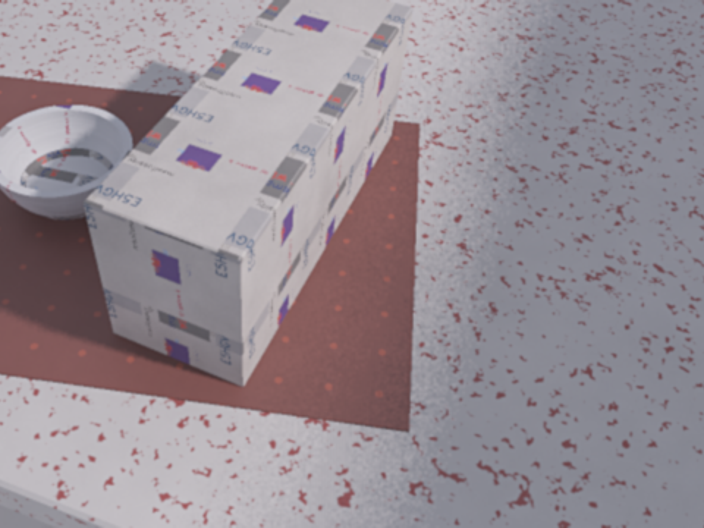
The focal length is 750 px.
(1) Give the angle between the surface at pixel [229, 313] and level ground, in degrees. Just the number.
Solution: 90
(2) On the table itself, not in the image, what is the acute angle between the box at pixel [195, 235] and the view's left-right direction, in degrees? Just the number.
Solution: 69
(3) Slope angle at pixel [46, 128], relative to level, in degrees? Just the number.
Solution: 73
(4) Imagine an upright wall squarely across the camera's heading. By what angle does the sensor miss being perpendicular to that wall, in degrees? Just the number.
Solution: 42
